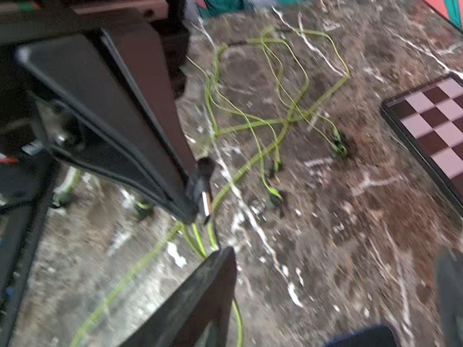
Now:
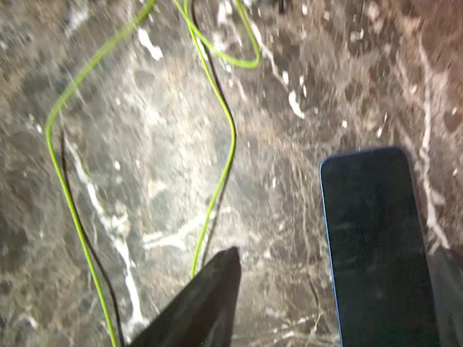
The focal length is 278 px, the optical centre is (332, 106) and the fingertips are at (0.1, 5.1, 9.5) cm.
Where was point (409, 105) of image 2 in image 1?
[387, 283]
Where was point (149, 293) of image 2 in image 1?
out of view
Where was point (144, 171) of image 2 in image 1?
out of view
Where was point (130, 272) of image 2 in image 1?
out of view
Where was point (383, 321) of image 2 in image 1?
out of view
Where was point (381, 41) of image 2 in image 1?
[357, 229]
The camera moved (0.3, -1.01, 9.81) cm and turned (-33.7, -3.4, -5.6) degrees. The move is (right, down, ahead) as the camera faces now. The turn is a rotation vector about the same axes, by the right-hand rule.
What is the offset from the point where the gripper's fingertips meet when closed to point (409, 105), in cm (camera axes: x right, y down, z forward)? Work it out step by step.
In image 1: (387, 283)
Lens distortion: small, but non-square pixels can throw off triangulation
Depth by eye ≈ 23.1 cm
Right of the camera = (x − centre x) × depth / focal length = (409 − 332) × 23.1 / 278 = 6.4 cm
Down from the camera = (y − centre y) × depth / focal length = (105 − 106) × 23.1 / 278 = -0.1 cm
From the fingertips = (right, down, depth) − fingertips = (6.4, -0.1, 23.1) − (0.1, 5.1, 9.5) = (6.3, -5.2, 13.6) cm
Would the fingertips close on that exact spot? no
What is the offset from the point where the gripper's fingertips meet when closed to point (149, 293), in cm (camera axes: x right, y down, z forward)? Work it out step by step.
In image 1: out of view, so can't triangulate
Depth by eye ≈ 20.5 cm
Right of the camera ≈ -13.5 cm
Down from the camera ≈ 12.9 cm
From the fingertips = (right, down, depth) − fingertips = (-13.5, 12.9, 20.5) − (0.1, 5.1, 9.5) = (-13.6, 7.8, 11.0) cm
Would the fingertips close on that exact spot? no
